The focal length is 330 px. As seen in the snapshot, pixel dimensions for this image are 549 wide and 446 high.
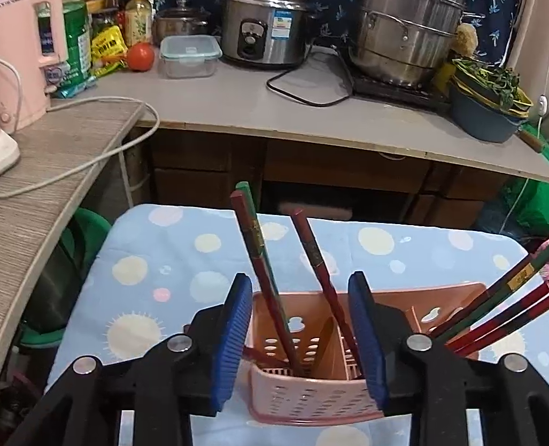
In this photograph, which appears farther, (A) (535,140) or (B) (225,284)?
(A) (535,140)

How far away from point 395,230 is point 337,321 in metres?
0.288

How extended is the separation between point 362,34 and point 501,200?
678 millimetres

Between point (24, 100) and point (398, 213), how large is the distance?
0.988m

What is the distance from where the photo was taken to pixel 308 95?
2.329 ft

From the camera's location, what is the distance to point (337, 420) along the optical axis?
10.49 inches

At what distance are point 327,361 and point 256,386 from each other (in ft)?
0.229

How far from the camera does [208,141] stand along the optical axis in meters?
0.729

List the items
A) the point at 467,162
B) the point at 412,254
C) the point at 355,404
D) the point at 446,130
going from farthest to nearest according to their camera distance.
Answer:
the point at 446,130, the point at 467,162, the point at 412,254, the point at 355,404

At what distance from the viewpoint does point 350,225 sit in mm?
468

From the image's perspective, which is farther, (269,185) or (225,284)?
(269,185)

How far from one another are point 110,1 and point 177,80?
0.416m

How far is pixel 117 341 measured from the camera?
0.310m

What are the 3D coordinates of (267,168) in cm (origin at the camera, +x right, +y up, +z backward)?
(-1.7, 12.7, -76.0)

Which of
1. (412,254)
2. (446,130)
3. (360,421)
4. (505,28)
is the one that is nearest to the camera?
(360,421)

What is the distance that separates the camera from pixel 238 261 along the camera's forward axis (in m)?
0.409

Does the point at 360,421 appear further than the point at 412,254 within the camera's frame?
No

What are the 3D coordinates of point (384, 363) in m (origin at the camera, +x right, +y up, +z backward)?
(0.026, -0.035, -0.073)

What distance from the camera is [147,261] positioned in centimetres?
39.2

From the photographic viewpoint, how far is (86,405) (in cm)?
5.7

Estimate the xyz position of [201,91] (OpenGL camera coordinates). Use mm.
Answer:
(-163, 284, -666)

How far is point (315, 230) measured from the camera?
45.6 cm

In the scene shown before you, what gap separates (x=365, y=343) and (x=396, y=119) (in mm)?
708
